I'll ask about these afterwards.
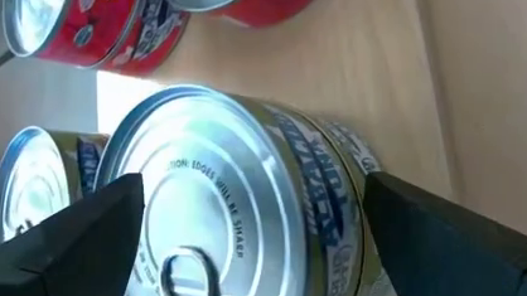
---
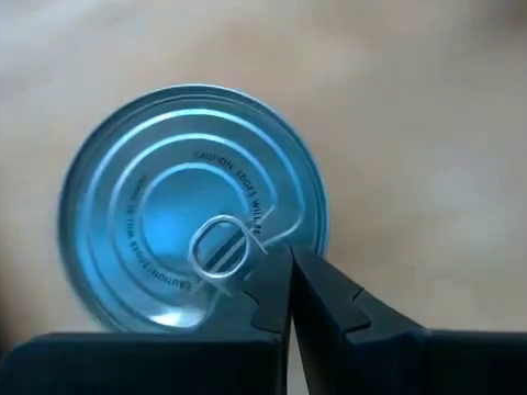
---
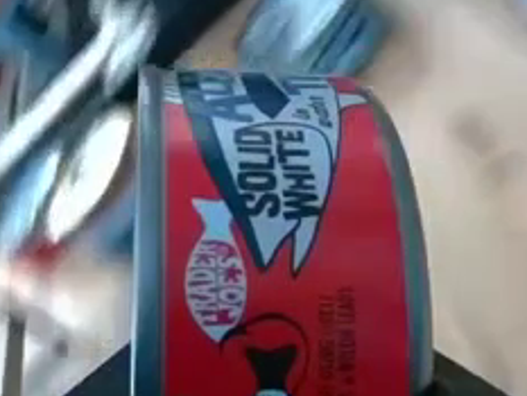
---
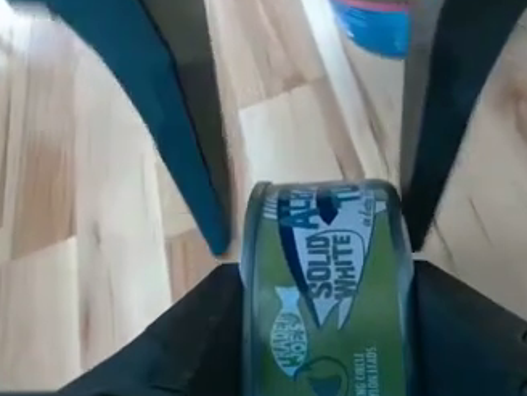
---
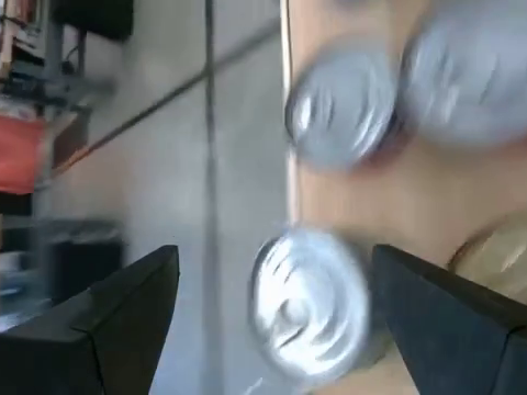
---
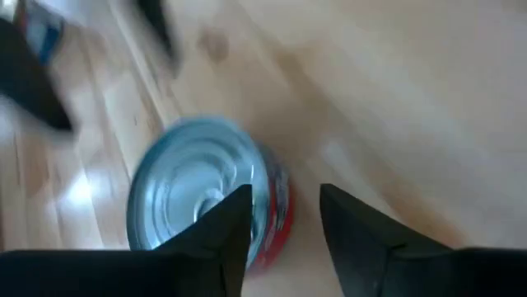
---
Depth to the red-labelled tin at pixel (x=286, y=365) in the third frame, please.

0.078 m

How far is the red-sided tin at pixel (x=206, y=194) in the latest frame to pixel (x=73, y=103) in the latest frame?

0.213 m

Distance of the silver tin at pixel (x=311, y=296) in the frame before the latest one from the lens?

0.192 m

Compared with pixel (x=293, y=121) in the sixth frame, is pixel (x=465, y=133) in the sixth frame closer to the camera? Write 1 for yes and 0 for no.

1

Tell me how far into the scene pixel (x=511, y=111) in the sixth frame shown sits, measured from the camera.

0.109 m

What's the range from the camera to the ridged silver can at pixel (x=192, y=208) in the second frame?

0.117 m

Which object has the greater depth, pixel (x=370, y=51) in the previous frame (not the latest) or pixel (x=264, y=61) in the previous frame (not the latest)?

Pixel (x=264, y=61) in the previous frame (not the latest)

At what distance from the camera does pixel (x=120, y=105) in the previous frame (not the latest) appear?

2.773 m

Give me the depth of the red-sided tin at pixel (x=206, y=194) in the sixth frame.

0.124 m

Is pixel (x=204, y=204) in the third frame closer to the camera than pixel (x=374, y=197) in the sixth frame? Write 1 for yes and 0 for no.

1

